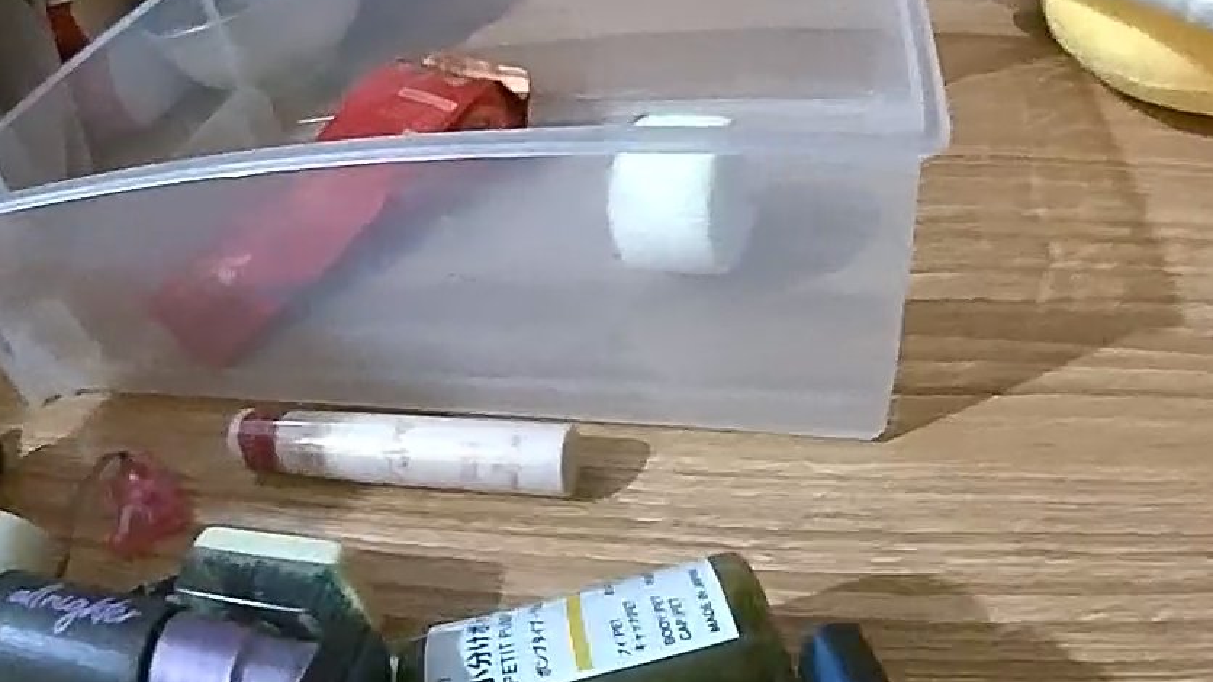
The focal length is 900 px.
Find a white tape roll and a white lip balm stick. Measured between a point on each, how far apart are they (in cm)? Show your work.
White tape roll: at (669, 205), depth: about 14.5 cm
White lip balm stick: at (409, 452), depth: about 18.6 cm
Difference in the image plane: about 6.6 cm
Depth difference = 18.6 - 14.5 = 4.1 cm
Straight-line distance = sqrt(difference in the image plane^2 + depth difference^2) = sqrt(6.6^2 + 4.1^2) = 7.8 cm
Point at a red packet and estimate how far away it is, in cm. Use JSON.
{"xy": [312, 214], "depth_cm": 16.5}
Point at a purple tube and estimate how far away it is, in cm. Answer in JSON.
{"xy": [124, 642], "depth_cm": 14.0}
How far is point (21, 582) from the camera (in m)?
0.15
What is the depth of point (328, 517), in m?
0.20
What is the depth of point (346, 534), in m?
0.19
